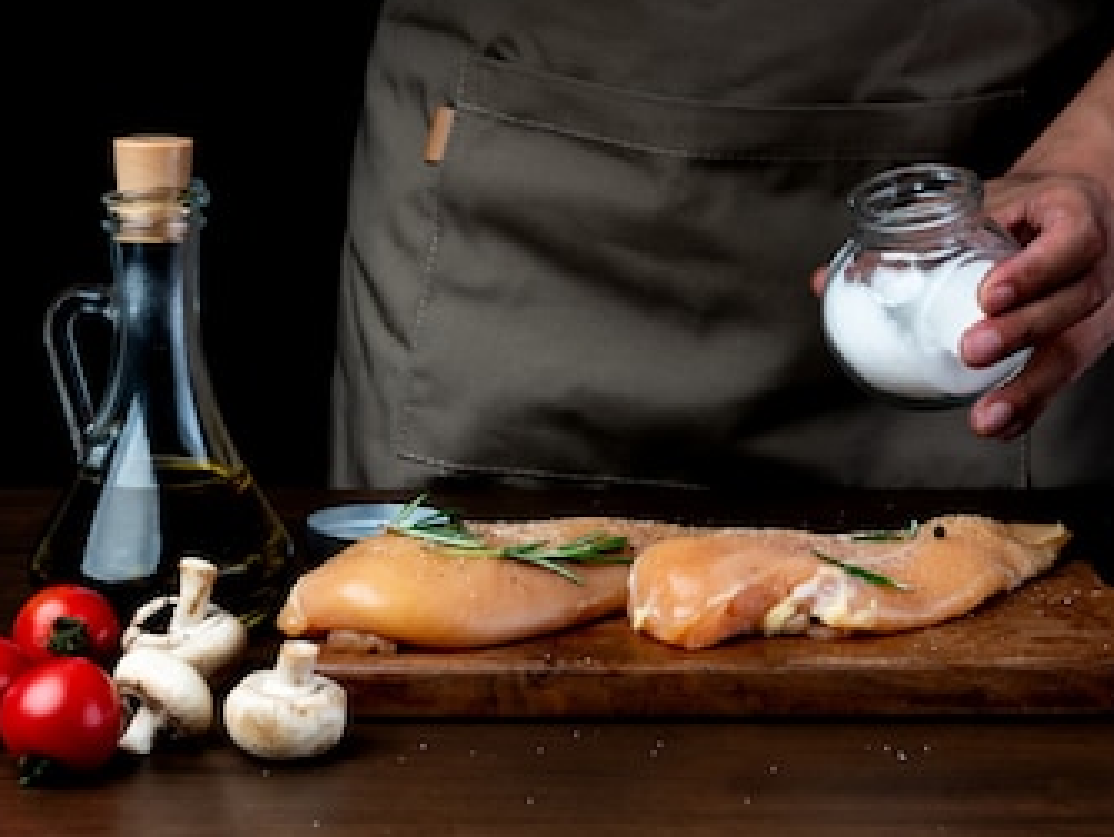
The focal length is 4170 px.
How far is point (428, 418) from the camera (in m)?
1.966
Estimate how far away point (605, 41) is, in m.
1.962
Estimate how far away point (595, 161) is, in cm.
195.9
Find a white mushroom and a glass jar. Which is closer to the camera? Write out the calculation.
White mushroom: pixel (288, 708), depth ≈ 143.0 cm
Glass jar: pixel (915, 285), depth ≈ 165.3 cm
Depths: 143.0 < 165.3
Answer: white mushroom
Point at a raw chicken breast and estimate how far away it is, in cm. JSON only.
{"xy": [832, 578], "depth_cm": 154.2}
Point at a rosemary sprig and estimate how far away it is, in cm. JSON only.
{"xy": [521, 551], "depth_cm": 154.8}
